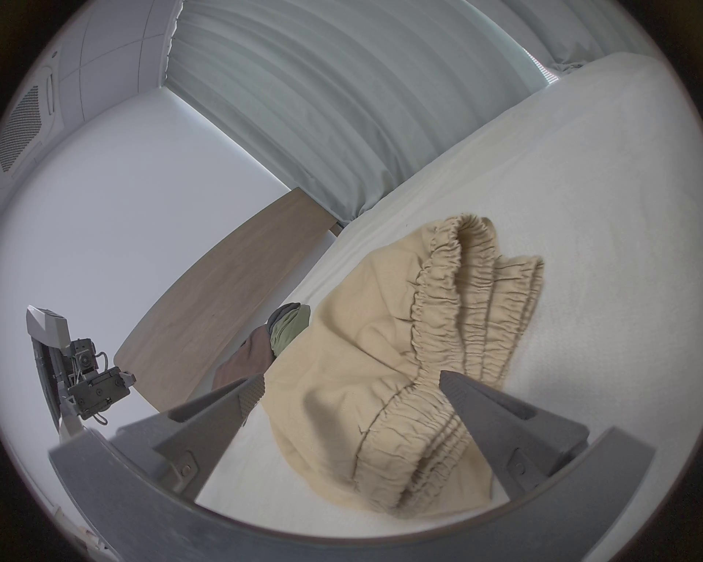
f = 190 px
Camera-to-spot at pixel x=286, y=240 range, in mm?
The distance from the camera to the spot at pixel x=286, y=240 comes out to 1085 millimeters.
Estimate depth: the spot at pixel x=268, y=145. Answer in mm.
The camera is separated from the spot at pixel x=268, y=145 by 1075 millimeters.
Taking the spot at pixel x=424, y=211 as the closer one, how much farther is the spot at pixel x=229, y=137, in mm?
The spot at pixel x=229, y=137 sits deeper in the scene than the spot at pixel x=424, y=211, by 785 millimeters.
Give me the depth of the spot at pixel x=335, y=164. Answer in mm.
The image puts the spot at pixel x=335, y=164 at a depth of 1043 millimeters.
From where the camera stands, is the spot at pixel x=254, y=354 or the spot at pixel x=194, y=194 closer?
Of the spot at pixel x=254, y=354 and the spot at pixel x=194, y=194, the shallower in depth is the spot at pixel x=254, y=354.
